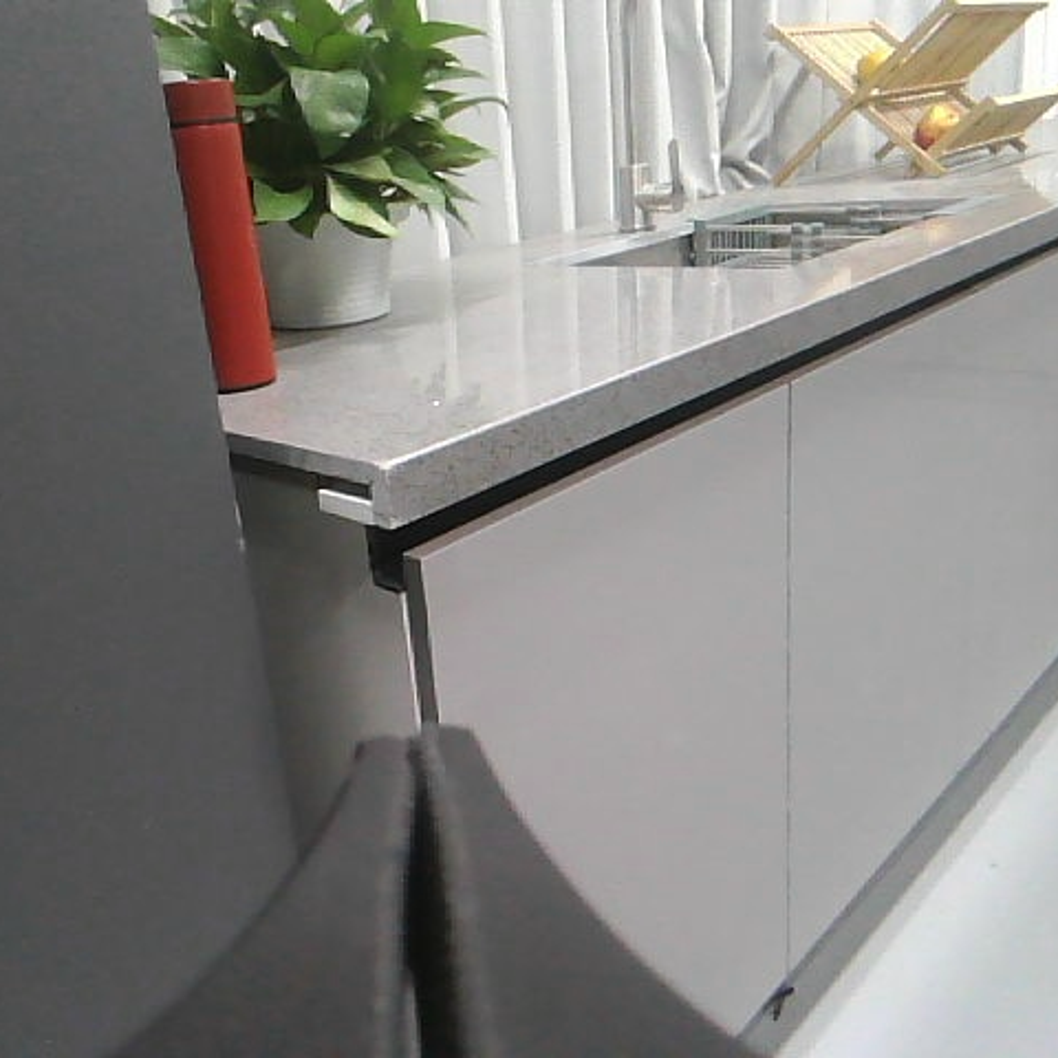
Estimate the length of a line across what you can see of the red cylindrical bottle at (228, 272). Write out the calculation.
Actual size ≈ 23.0 cm
Edges: (197, 83), (248, 387)
Size in the image = √((248 - 197)² + (387 - 83)²) = 308 px
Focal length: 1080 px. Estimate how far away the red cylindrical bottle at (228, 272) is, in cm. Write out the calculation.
Depth = focal length · actual size / size in the image = 1080 · 23.0 / 308 = 80.6 cm
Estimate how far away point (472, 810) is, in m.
0.093
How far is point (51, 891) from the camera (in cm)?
55.0
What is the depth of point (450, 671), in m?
0.727
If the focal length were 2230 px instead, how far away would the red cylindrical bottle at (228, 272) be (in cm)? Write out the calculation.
Depth = focal length · actual size / size in the image = 2230 · 23.0 / 308 = 166.5 cm
